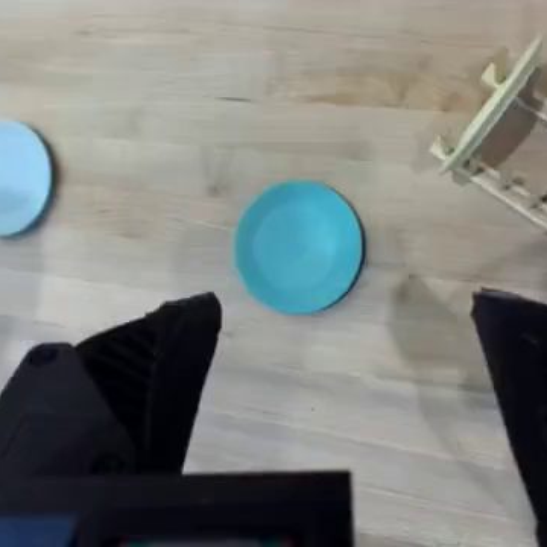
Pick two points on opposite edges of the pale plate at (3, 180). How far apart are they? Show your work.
Real size ≈ 11.5 cm
Edges: (4, 122), (4, 237)
Apparent size = 237 - 122 = 115 px
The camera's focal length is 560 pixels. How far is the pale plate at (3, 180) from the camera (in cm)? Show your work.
Depth = focal length * real size / apparent size = 560 * 11.5 / 115 = 56.0 cm
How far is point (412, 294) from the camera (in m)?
0.461
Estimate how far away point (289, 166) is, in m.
0.487
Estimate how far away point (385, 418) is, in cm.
46.5
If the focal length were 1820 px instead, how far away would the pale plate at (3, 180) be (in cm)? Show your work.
Depth = focal length * real size / apparent size = 1820 * 11.5 / 115 = 182.0 cm
